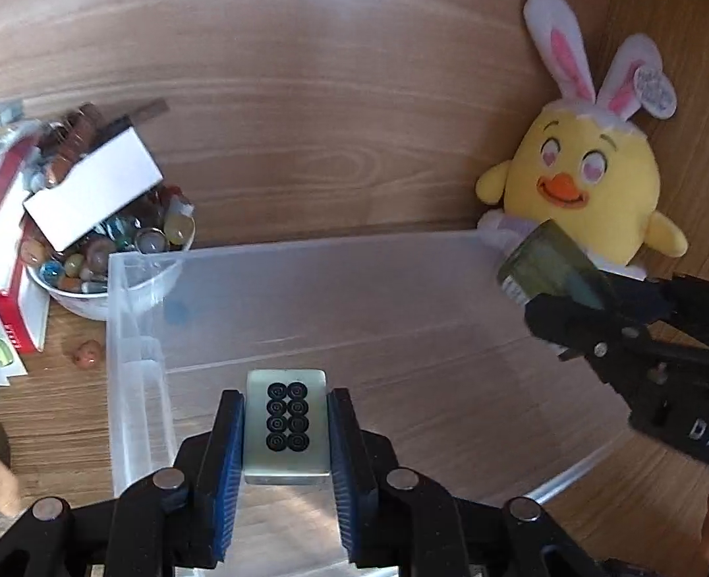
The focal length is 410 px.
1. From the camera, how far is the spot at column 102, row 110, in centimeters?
20.5
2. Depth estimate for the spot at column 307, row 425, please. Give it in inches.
4.2
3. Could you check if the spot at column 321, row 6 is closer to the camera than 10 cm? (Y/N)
N
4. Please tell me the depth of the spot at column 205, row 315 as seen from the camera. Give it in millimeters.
211
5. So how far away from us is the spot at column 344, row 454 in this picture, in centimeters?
8.6
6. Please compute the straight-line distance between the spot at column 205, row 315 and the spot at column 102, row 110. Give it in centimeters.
15.2
